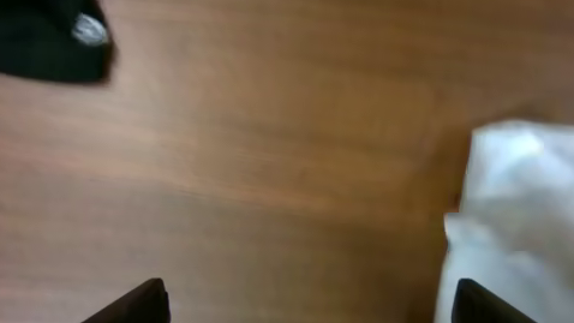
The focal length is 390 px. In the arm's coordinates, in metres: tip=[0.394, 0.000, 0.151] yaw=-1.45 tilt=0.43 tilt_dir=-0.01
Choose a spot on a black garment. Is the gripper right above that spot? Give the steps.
Black garment: at (16, 15)
Spot straight below the gripper: (297, 205)
Error right in the picture ≈ -0.166 m
Error up in the picture ≈ 0.115 m
Picture right, in the arm's axes = (cos(yaw), sin(yaw)) = (cos(-1.45), sin(-1.45)) = (0.121, -0.993)
Picture up, in the arm's axes = (-sin(yaw), cos(yaw)) = (0.993, 0.121)
Move = error right * picture right + error up * picture up = -0.166 * (0.121, -0.993) + 0.115 * (0.993, 0.121) = (0.094, 0.179) m
New position = tip + move = (0.394, 0.000) + (0.094, 0.179) = (0.488, 0.179) m
Length of the move = sqrt(0.094^2 + 0.179^2) = 0.202 m
Lined up (within 0.02 m)? 0.202 >= 0.02, so no
